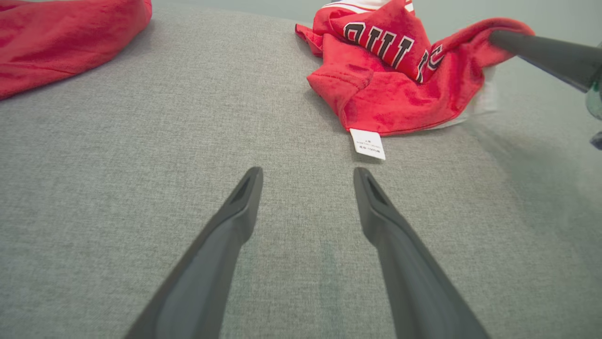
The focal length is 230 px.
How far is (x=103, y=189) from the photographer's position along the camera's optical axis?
0.447ft

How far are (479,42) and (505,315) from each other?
214mm

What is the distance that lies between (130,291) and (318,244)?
0.104m

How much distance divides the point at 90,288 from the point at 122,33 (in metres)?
0.213

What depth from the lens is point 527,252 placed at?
0.161 metres

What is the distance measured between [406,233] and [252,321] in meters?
0.097

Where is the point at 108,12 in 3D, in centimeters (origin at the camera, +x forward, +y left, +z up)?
(18.4, 16.4, 12.7)

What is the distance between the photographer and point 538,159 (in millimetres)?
222

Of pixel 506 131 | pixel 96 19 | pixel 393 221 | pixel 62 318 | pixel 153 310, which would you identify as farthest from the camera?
pixel 506 131

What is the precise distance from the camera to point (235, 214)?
0.076 meters

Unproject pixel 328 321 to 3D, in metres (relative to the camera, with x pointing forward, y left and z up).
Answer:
(0.122, -0.015, -0.087)

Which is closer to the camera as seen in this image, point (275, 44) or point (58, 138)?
point (58, 138)

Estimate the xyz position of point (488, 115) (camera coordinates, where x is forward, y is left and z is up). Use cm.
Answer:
(25.3, -21.3, 5.2)

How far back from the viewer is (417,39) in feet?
0.759

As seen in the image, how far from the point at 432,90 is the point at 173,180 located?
0.768ft

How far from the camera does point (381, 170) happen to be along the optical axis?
17.8 centimetres

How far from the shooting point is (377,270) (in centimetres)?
13.9

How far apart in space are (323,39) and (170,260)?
0.261m

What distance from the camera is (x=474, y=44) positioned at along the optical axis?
0.650ft

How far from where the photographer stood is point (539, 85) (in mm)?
377

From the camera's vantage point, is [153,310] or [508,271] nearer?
[153,310]

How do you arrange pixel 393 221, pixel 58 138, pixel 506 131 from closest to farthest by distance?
pixel 393 221 → pixel 58 138 → pixel 506 131

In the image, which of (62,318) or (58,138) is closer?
(62,318)
